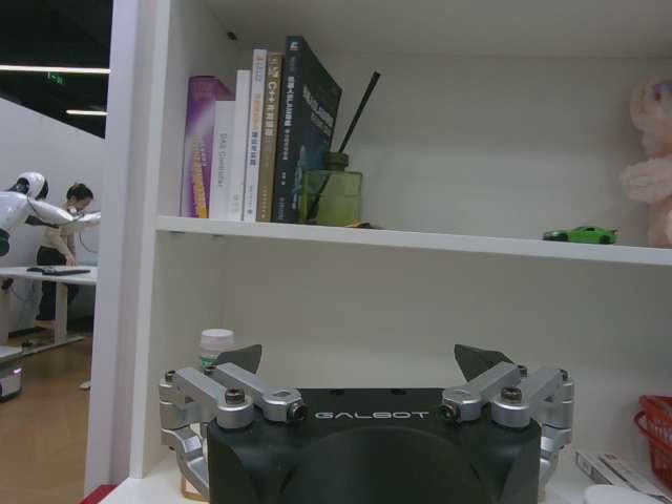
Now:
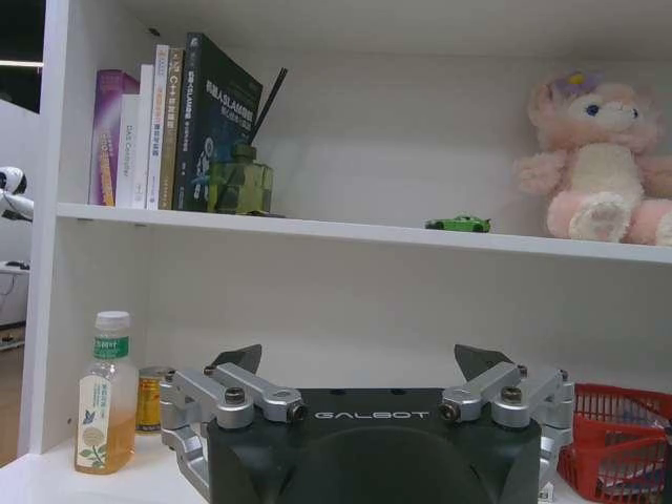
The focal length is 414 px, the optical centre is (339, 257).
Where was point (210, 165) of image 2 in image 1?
[303, 174]
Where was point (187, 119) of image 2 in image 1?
[287, 126]
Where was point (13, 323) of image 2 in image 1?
[30, 328]
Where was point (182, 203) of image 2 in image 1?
[282, 214]
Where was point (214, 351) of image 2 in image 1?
[292, 365]
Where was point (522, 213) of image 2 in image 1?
[617, 220]
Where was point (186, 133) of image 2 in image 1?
[286, 141]
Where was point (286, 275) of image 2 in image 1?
[367, 286]
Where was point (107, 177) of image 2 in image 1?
[200, 188]
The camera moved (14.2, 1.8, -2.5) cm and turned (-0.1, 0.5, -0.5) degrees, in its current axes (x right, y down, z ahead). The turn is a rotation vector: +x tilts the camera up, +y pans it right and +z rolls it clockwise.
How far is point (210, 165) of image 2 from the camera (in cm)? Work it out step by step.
In image 1: (303, 174)
Lens distortion: small
With the camera's turn undone = (303, 174) rotated by (0.1, -0.5, 0.5) degrees = (300, 173)
Shift in x = 300 - 210 = 90 px
Pixels from centre = 300 - 339 = -39 px
Depth = (focal length * move right - pixels from centre * move ahead) / shift = (414 * 14.2 - (-39) * (-2.5)) / 90 = (5878.8 - 97.5) / 90 = 5781.3 / 90 = 64.2 cm
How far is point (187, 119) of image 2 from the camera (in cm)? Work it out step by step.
In image 1: (287, 126)
Lens distortion: small
With the camera's turn undone = (287, 126) rotated by (0.1, -0.5, 0.5) degrees = (284, 125)
Shift in x = 284 - 187 = 97 px
Pixels from centre = 284 - 339 = -55 px
Depth = (focal length * move right - pixels from centre * move ahead) / shift = (414 * 14.2 - (-55) * (-2.5)) / 97 = (5878.8 - 137.5) / 97 = 5741.3 / 97 = 59.2 cm
